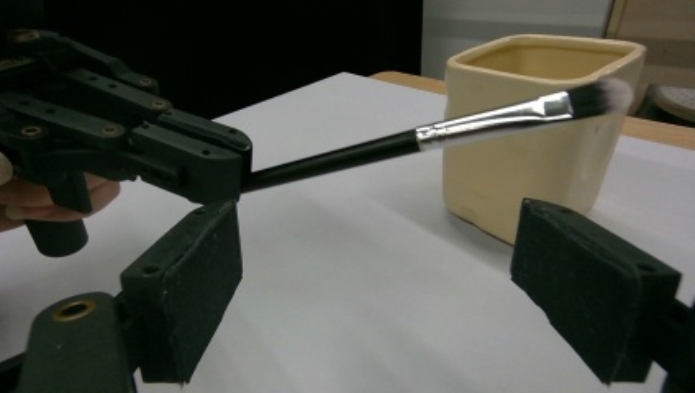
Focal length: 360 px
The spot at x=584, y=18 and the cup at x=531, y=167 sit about 129.0 cm from each other.
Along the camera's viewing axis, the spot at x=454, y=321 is 18.9 cm out.
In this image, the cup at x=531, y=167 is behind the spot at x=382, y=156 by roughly 7.2 cm.
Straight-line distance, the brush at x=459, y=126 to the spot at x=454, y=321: 12.6 cm.
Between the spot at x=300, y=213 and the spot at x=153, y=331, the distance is 22.5 cm.
